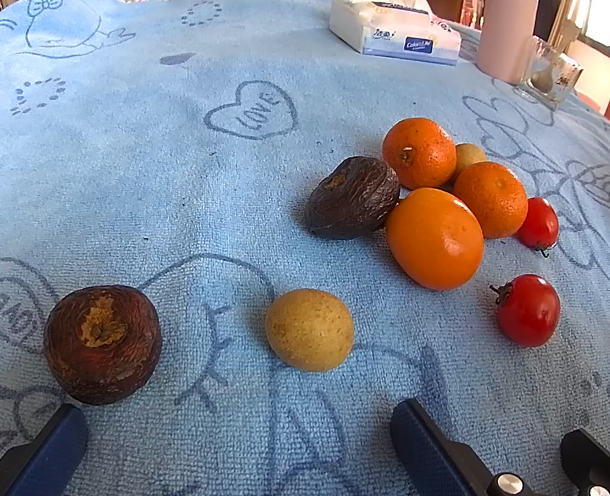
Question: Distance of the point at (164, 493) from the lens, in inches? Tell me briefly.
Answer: Depth: 3.2 inches.

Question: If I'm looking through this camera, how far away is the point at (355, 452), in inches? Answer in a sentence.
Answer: I'd estimate 3.9 inches.

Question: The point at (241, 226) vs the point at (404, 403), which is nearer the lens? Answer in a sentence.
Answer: The point at (404, 403) is in front.

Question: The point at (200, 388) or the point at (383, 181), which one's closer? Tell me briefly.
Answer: The point at (200, 388), I think.

